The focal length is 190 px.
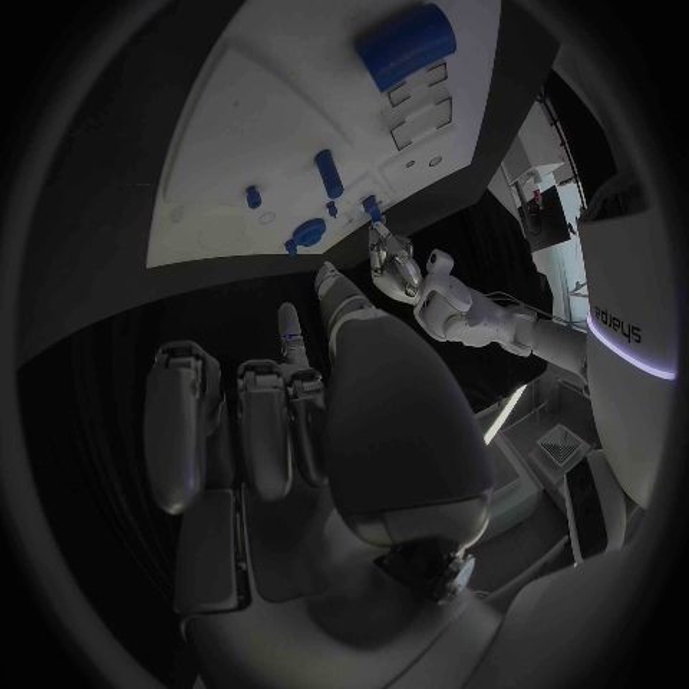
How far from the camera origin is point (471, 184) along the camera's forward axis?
37.6cm

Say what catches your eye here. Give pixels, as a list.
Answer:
- board (259, 116)

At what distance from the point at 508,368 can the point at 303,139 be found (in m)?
1.625

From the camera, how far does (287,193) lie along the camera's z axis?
0.609ft

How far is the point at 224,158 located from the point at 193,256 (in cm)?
15.8

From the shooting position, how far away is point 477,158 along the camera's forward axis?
255 mm

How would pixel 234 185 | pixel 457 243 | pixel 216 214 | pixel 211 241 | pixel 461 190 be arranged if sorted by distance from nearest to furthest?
1. pixel 234 185
2. pixel 216 214
3. pixel 211 241
4. pixel 461 190
5. pixel 457 243

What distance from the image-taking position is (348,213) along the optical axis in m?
0.333

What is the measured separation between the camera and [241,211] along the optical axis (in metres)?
0.192

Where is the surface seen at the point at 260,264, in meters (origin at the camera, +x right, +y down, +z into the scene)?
(-0.170, -0.134, 0.377)

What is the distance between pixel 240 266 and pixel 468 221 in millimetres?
1408

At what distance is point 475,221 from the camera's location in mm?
1050

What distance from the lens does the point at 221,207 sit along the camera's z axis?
0.166m

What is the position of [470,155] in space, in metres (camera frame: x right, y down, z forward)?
(0.233, -0.270, 0.234)

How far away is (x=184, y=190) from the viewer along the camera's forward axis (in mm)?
104

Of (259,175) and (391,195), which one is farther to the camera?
(391,195)

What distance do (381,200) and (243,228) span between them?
0.794ft

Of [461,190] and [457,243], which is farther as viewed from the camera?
[457,243]
